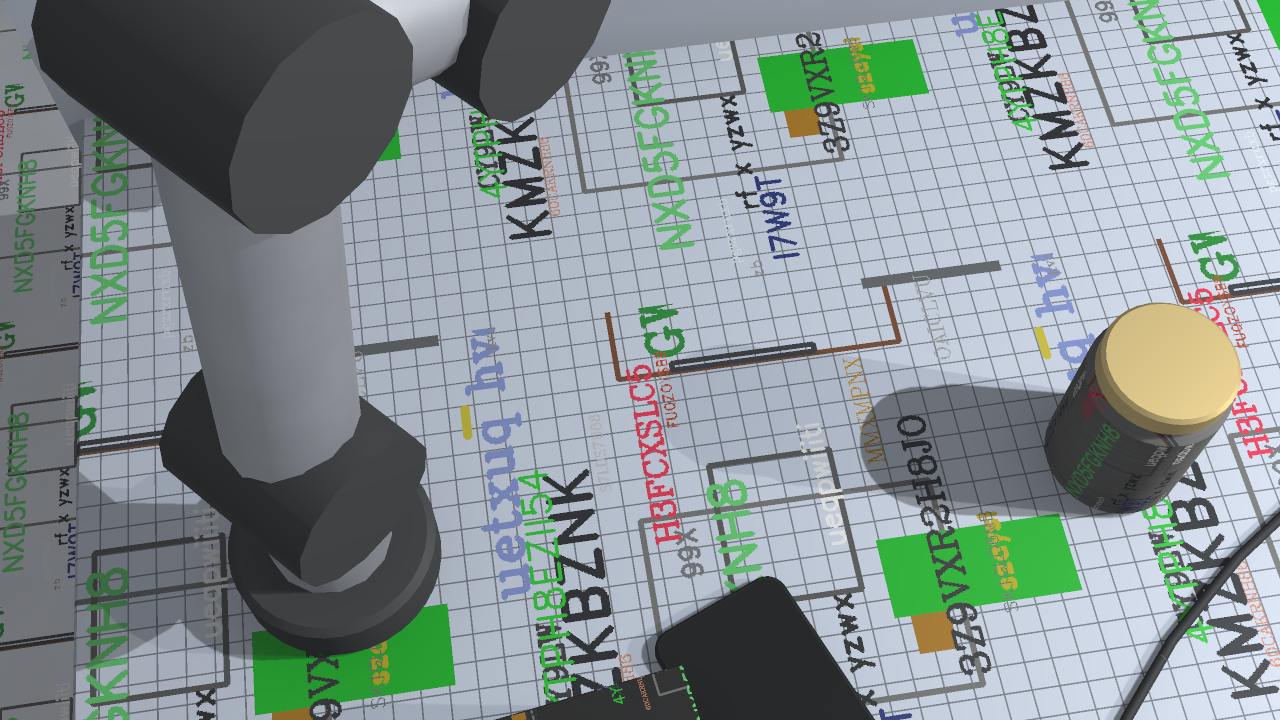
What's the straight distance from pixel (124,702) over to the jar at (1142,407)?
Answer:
roughly 20.6 in
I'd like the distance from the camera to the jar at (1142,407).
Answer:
roughly 28.8 in
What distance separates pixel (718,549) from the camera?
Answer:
roughly 32.0 in
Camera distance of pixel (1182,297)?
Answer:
roughly 35.0 in
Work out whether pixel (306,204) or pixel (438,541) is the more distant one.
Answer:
pixel (438,541)
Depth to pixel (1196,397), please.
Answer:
roughly 28.9 in
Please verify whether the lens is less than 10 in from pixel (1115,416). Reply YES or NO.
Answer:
NO
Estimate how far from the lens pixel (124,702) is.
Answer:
roughly 30.4 in
